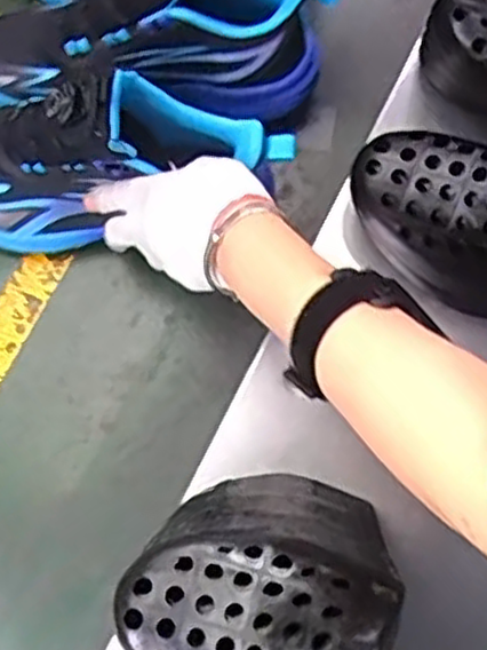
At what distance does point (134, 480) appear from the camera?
60.0cm

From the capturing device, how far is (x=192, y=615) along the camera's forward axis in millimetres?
391

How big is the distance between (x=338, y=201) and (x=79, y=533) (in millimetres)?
293

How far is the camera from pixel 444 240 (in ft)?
1.72

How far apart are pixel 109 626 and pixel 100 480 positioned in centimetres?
9.4

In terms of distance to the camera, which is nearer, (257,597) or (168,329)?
(257,597)

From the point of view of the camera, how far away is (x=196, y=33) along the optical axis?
0.54m

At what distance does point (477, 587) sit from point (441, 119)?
0.32 metres

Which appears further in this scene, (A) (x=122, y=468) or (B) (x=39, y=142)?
(A) (x=122, y=468)

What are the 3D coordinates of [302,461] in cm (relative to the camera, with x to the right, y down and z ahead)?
(4.0, 9.1, 57.6)

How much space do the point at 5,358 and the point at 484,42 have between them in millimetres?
393

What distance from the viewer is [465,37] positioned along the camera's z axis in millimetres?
514

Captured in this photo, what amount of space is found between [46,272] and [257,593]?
1.050 feet

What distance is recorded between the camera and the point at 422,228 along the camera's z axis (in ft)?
1.72

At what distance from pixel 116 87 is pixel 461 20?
0.724 feet

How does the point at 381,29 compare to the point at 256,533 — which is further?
the point at 381,29

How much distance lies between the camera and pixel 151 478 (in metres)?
0.60

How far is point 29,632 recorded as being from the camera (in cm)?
57.9

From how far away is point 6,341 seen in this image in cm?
61.7

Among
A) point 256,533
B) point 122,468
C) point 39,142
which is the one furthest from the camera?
point 122,468

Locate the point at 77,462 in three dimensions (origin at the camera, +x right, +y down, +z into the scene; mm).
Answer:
(-116, 95, 600)

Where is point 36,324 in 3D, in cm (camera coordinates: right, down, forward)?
(-15.1, -0.1, 61.9)

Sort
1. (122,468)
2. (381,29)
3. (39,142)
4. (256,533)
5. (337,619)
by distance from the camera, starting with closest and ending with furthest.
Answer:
(337,619) → (256,533) → (39,142) → (122,468) → (381,29)
